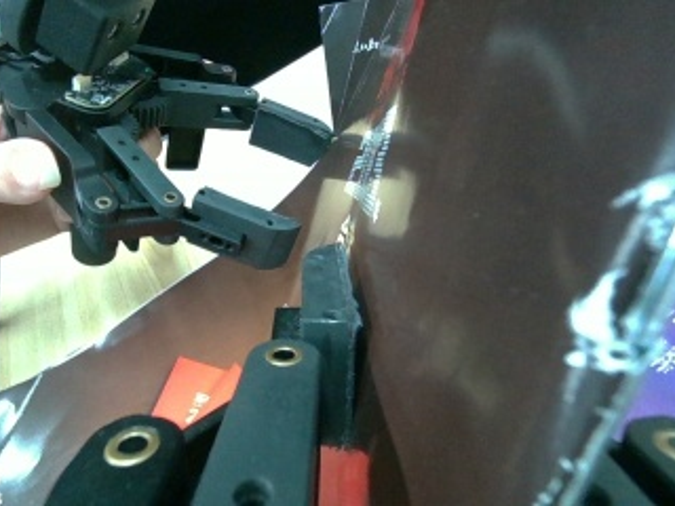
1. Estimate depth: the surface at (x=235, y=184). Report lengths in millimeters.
322
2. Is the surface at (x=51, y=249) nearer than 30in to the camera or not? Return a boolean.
True
